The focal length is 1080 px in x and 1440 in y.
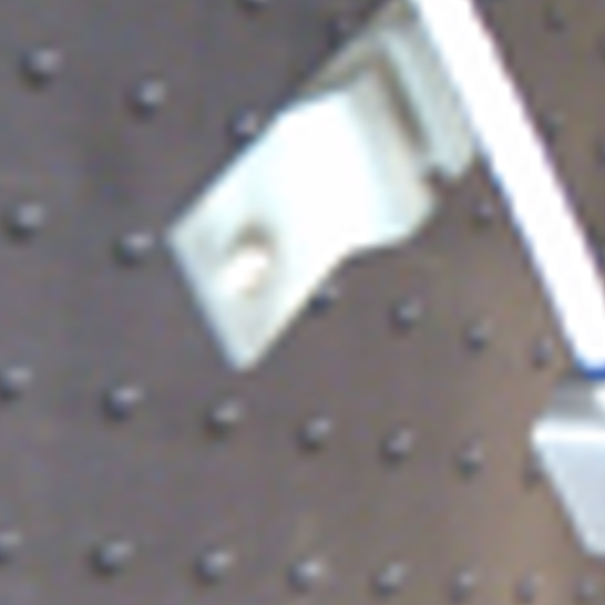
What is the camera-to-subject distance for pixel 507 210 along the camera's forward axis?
11.11 inches

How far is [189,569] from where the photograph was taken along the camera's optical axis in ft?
0.740

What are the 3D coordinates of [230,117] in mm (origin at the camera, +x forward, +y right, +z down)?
(237, -16, -31)

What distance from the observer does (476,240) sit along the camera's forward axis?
27.6 cm

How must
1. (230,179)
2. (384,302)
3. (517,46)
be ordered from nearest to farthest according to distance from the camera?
(230,179) < (384,302) < (517,46)

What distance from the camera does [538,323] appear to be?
28.7cm

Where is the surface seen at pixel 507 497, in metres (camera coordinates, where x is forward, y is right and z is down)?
(0.278, 0.054, 0.038)

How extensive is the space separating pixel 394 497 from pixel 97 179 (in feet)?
0.304

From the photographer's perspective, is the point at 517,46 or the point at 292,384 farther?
the point at 517,46

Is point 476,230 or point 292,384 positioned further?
point 476,230

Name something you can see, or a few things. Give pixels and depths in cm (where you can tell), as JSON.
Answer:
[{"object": "narrow silver bracket", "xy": [302, 210], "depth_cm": 24.2}, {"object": "cable", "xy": [466, 46]}]

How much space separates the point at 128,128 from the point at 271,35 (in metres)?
0.040

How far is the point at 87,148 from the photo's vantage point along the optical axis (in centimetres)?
21.8

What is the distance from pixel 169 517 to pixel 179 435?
0.043ft

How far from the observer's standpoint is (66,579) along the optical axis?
0.690ft

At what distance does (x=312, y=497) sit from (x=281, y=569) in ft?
0.048

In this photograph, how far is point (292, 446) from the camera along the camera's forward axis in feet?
0.792

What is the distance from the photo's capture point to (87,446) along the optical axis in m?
0.215
